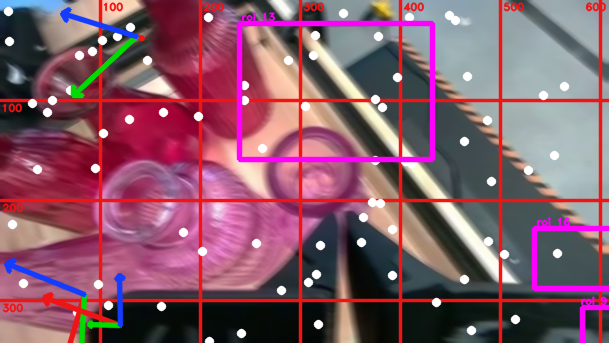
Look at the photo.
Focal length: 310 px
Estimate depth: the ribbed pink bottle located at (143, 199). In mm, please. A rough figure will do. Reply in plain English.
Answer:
That's 113 millimetres.
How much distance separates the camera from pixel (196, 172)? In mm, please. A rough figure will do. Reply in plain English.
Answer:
138 millimetres from the camera.
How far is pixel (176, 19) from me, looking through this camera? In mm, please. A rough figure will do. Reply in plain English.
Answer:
Close to 156 millimetres.
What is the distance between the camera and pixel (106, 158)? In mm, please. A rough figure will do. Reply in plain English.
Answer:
212 millimetres from the camera.
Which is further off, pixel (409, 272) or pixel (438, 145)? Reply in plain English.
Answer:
The more distant is pixel (438, 145).
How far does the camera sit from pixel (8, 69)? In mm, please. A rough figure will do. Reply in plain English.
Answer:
Roughly 407 millimetres.
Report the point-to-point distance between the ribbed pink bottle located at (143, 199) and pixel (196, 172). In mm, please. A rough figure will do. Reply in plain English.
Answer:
The distance is about 29 millimetres.
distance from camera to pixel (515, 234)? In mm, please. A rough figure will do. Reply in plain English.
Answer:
Maybe 1131 millimetres.
